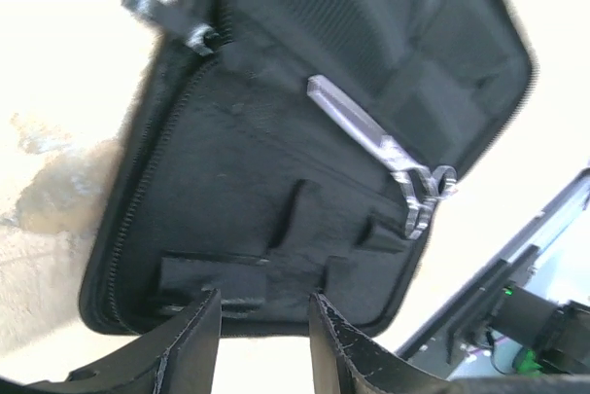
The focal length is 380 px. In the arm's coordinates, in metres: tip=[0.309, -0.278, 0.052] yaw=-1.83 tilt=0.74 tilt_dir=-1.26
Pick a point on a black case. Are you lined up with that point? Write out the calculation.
Black case: pixel (245, 195)
Spot straight below the gripper: (229, 270)
Offset right in the image ~ 0.011 m
Offset up in the image ~ 0.032 m
Image right, in the arm's axes = (cos(yaw), sin(yaw)) = (cos(-1.83), sin(-1.83)) = (-0.256, -0.967)
Image up, in the arm's axes = (-sin(yaw), cos(yaw)) = (0.967, -0.256)
Move = offset right * image right + offset up * image up = 0.011 * (-0.256, -0.967) + 0.032 * (0.967, -0.256) = (0.028, -0.019) m
New position = tip + move = (0.309, -0.278) + (0.028, -0.019) = (0.337, -0.297) m
Length of the move = sqrt(0.028**2 + (-0.019)**2) = 0.034 m
Lined up (within 0.02 m)? 0.034 >= 0.02, so no
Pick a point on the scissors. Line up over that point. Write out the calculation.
Scissors: pixel (437, 182)
Spot straight below the gripper: (229, 270)
Offset right in the image ~ 0.160 m
Offset up in the image ~ 0.008 m
Image right, in the arm's axes = (cos(yaw), sin(yaw)) = (cos(-1.83), sin(-1.83)) = (-0.256, -0.967)
Image up, in the arm's axes = (-sin(yaw), cos(yaw)) = (0.967, -0.256)
Move = offset right * image right + offset up * image up = 0.160 * (-0.256, -0.967) + 0.008 * (0.967, -0.256) = (-0.033, -0.157) m
New position = tip + move = (0.309, -0.278) + (-0.033, -0.157) = (0.276, -0.435) m
Length of the move = sqrt((-0.033)**2 + (-0.157)**2) = 0.160 m
Lined up before the move (within 0.02 m)? 0.160 >= 0.02, so no
